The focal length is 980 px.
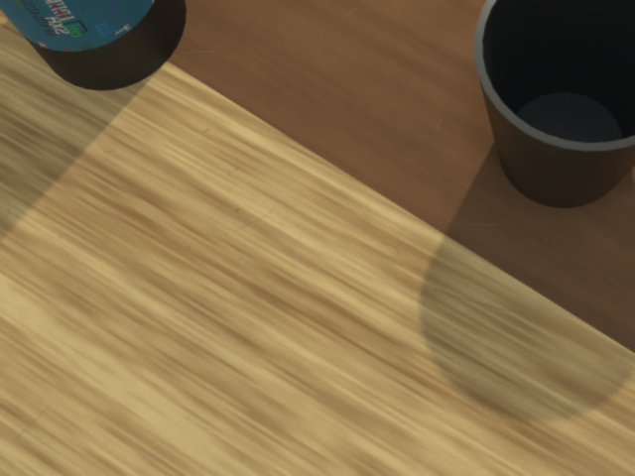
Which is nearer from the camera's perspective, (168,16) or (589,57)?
(589,57)

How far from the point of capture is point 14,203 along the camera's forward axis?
46.3 cm

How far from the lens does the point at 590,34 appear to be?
15.61 inches

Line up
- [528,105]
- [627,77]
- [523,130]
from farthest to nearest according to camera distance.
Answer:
[528,105], [627,77], [523,130]

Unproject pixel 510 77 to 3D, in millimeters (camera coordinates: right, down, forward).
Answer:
(80, -67, 407)

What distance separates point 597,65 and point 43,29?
0.236 m

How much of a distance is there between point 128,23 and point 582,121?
0.671ft

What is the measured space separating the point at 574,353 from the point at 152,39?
0.235 m

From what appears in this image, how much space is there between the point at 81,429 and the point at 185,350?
56mm

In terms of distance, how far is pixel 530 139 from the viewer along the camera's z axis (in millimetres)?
341

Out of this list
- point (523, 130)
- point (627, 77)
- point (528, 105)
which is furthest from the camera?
point (528, 105)

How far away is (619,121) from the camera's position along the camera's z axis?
42.7 cm

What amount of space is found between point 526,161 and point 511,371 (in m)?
0.092

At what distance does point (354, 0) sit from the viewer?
0.470 meters

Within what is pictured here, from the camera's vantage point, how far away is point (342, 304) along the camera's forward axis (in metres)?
0.427

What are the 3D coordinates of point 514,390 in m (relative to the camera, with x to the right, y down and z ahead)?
(0.082, 0.063, 0.406)

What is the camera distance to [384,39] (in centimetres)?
46.1

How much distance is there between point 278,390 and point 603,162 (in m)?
0.166

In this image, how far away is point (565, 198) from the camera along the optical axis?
0.407m

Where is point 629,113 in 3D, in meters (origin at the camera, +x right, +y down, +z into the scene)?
(0.132, -0.053, 0.415)

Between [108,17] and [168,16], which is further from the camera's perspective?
[168,16]

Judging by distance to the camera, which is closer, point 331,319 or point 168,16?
point 331,319

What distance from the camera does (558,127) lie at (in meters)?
0.432
